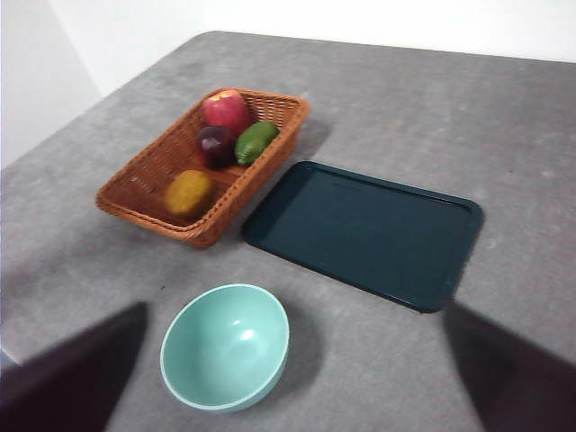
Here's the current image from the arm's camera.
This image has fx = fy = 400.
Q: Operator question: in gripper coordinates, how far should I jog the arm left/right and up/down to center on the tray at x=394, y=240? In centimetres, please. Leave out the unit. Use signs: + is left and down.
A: (-11.6, 12.7)
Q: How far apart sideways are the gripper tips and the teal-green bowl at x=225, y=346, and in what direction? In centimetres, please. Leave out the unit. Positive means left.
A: 7.2
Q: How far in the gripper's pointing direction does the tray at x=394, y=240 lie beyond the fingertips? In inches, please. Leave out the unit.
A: 12.8
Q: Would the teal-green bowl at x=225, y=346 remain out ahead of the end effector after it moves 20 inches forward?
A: Nope
